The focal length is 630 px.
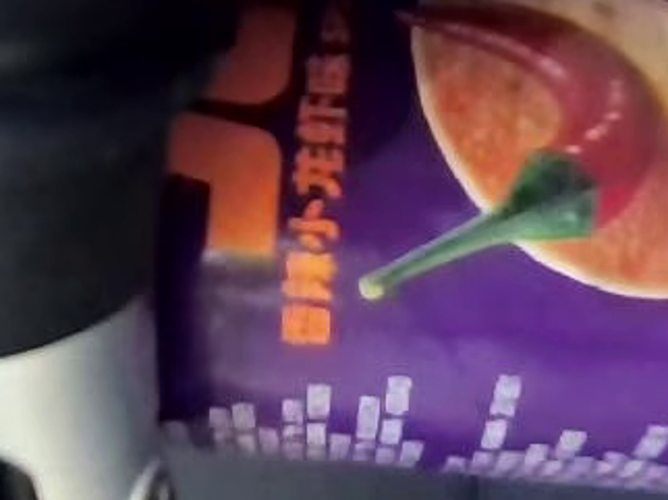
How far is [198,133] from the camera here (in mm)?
71

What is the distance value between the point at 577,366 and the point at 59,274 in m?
0.059

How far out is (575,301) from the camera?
0.077 meters

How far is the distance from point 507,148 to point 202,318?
41mm

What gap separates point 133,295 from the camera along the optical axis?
0.210ft

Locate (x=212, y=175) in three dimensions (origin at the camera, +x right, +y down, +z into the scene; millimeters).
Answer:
(-14, -9, 71)

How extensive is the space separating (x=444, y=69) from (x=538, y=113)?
12 mm

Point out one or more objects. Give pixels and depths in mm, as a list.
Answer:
- purple chips can [625,268]: 77 mm

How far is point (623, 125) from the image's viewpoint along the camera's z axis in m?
0.077

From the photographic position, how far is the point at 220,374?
7.6cm

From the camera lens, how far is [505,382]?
79 millimetres

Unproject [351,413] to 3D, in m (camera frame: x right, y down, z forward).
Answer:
(0.002, 0.019, 0.078)

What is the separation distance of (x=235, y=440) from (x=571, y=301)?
4.4 centimetres

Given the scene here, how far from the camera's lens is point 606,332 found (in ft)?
0.256

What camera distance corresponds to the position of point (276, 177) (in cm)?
7.2
